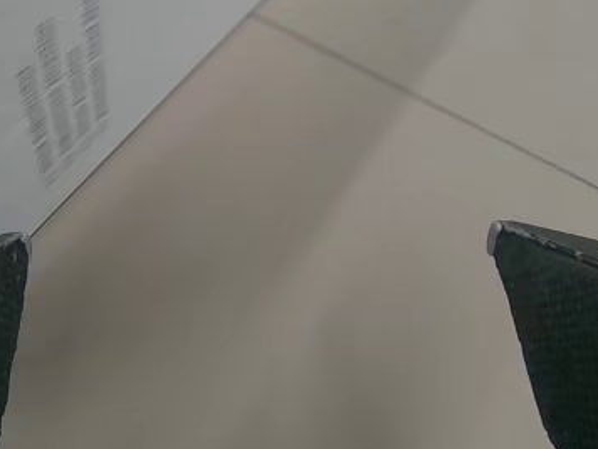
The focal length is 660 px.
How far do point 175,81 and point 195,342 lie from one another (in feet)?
0.269

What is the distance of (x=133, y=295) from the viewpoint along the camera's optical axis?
0.160 m

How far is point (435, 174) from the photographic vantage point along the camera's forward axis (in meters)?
0.199

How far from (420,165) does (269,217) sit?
0.166ft

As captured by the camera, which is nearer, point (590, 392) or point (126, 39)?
point (590, 392)

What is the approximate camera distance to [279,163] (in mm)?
191

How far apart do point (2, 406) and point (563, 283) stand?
0.074 metres

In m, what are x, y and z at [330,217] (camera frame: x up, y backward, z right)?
(0.002, -0.183, 0.008)

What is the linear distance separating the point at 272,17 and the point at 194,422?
14.1 cm

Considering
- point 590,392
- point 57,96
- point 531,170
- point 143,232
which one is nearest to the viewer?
point 590,392

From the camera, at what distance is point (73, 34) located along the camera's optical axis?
131 mm

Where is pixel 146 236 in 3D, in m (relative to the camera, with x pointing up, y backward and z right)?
(-0.003, -0.169, -0.040)

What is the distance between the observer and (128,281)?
161mm

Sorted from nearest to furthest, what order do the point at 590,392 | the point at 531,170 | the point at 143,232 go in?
the point at 590,392 < the point at 143,232 < the point at 531,170

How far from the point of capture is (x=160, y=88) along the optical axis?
0.614 feet

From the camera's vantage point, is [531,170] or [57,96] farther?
[531,170]

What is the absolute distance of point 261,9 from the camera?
225 millimetres

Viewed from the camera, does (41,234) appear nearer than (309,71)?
Yes

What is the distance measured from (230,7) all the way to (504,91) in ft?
0.308

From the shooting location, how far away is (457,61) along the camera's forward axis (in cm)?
22.8

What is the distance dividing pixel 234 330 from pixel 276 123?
68 mm

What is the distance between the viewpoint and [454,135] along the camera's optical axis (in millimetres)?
209

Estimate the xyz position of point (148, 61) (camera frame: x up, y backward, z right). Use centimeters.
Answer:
(4.4, -17.1, -4.0)
